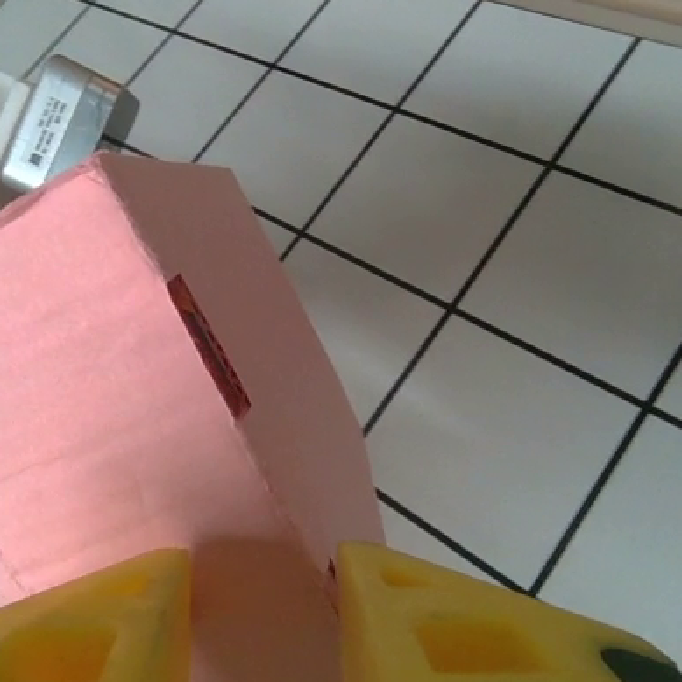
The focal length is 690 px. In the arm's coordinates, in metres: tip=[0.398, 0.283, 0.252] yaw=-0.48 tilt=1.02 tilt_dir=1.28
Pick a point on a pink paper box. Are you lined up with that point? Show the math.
Pink paper box: at (90, 384)
Spot straight below the gripper: (262, 582)
Gap right in the picture ≈ -0.015 m
Gap up in the picture ≈ 0.020 m
Picture right, in the arm's axes = (cos(yaw), sin(yaw)) = (cos(-0.48), sin(-0.48)) = (0.887, -0.462)
Picture up, in the arm's axes = (-sin(yaw), cos(yaw)) = (0.462, 0.887)
Move = gap right × picture right + gap up × picture up = -0.015 × (0.887, -0.462) + 0.020 × (0.462, 0.887) = (-0.004, 0.025) m
Target = tip + move = (0.398, 0.283) + (-0.004, 0.025) = (0.394, 0.308) m
Distance to move = √((-0.004)² + 0.025²) = 0.025 m
Lined up (within 0.02 m)? 0.025 ≥ 0.02, so no
